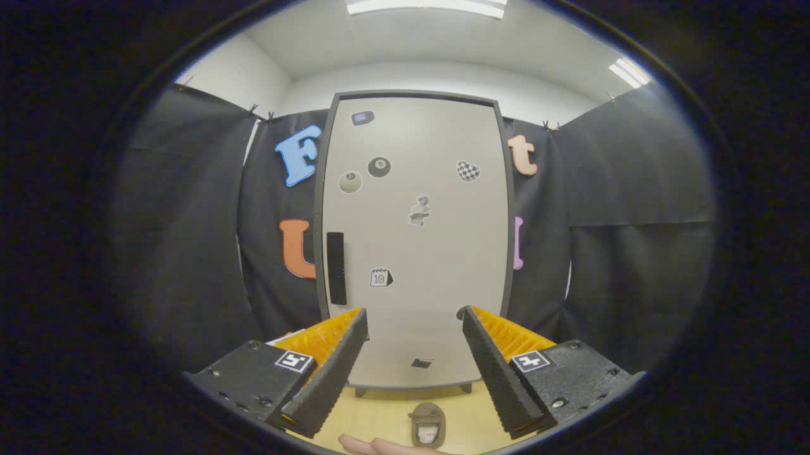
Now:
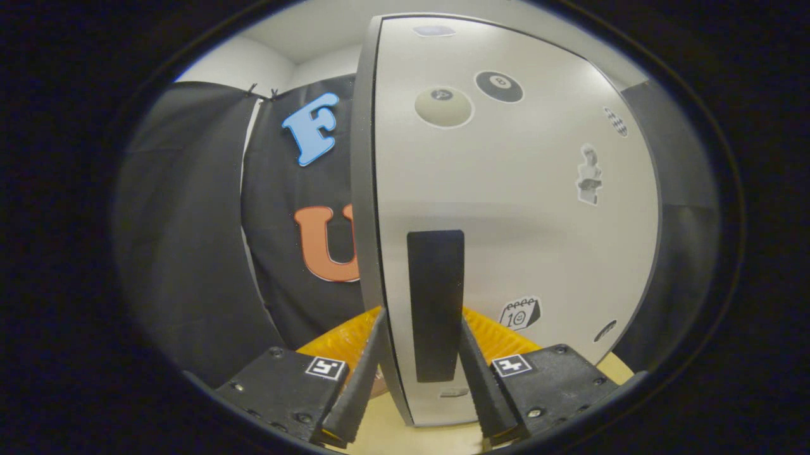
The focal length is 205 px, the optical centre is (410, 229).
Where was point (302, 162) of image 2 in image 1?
[289, 183]
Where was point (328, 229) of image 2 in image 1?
[304, 237]
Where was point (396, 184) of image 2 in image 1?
[326, 219]
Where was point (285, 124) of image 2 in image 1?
[277, 148]
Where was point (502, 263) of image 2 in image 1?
[368, 255]
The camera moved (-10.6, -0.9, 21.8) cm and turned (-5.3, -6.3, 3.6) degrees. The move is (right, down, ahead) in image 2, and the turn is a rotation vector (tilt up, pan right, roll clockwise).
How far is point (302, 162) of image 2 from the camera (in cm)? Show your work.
In image 1: (289, 183)
Lens distortion: too large to triangulate
Estimated depth ≈ 63.6 cm
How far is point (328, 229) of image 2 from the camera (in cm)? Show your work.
In image 1: (304, 237)
Lens distortion: too large to triangulate
Estimated depth ≈ 63.8 cm
